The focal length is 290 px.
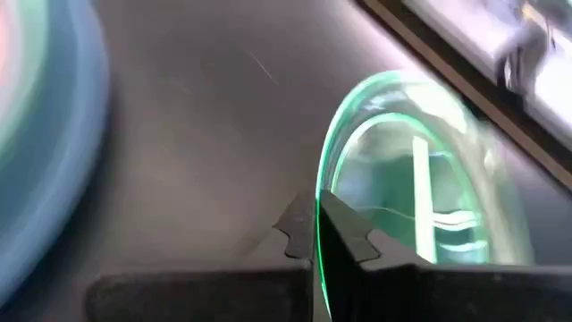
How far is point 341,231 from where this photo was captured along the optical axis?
7.4 centimetres

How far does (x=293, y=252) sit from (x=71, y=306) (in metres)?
0.10

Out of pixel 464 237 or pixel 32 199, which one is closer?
pixel 32 199

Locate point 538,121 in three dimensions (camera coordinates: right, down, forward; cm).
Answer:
(19.7, -3.2, 22.3)

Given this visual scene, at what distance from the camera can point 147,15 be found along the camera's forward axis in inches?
6.49

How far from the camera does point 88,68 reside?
14.3 centimetres

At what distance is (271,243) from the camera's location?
0.07m

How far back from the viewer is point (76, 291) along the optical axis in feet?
0.35

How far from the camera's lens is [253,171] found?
14.5 centimetres

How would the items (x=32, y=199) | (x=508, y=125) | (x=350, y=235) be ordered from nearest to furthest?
1. (x=350, y=235)
2. (x=32, y=199)
3. (x=508, y=125)

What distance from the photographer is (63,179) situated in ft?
0.39

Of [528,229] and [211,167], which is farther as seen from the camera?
[528,229]

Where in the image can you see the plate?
(410, 189)

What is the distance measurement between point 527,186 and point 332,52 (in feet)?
0.52

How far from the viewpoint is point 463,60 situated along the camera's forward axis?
0.23m

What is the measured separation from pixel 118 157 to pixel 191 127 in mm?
36

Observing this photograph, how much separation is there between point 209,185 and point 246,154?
24 mm

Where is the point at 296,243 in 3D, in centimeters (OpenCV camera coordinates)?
(0.3, 1.9, 6.7)
